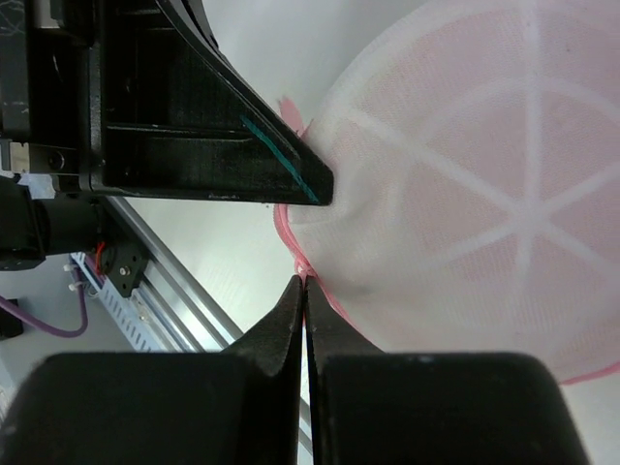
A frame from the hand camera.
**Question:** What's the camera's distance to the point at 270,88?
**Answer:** 29.7 centimeters

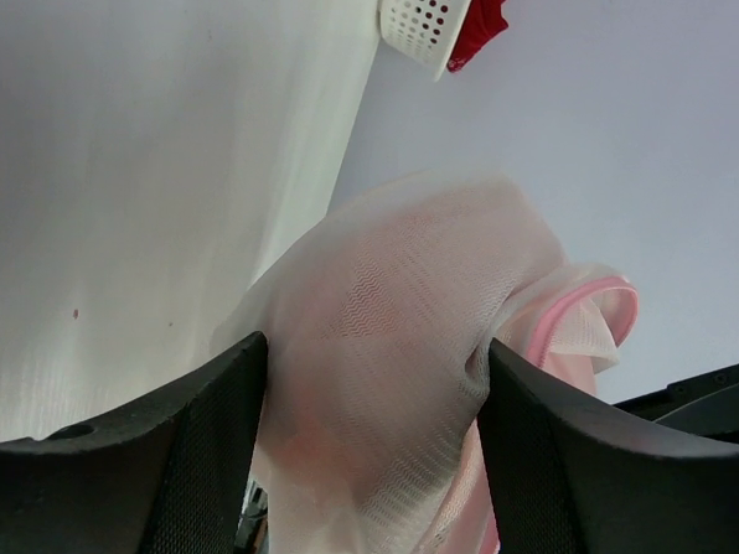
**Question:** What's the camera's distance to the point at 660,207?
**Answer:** 70.9 centimeters

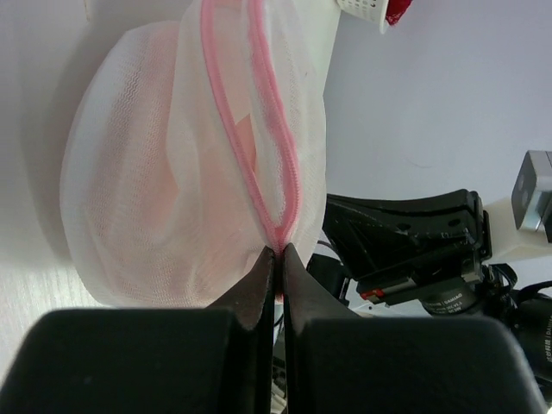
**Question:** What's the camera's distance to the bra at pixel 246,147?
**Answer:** 14.6 centimeters

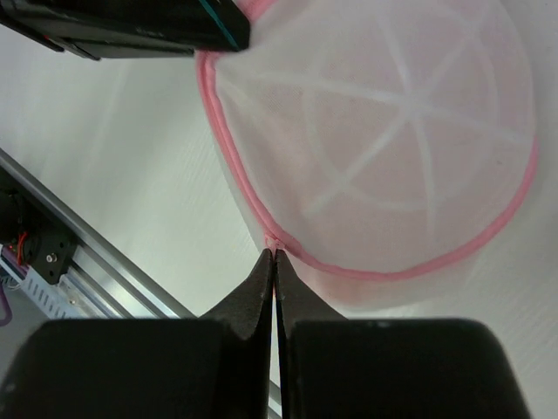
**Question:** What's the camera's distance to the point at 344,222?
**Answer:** 23.7 centimeters

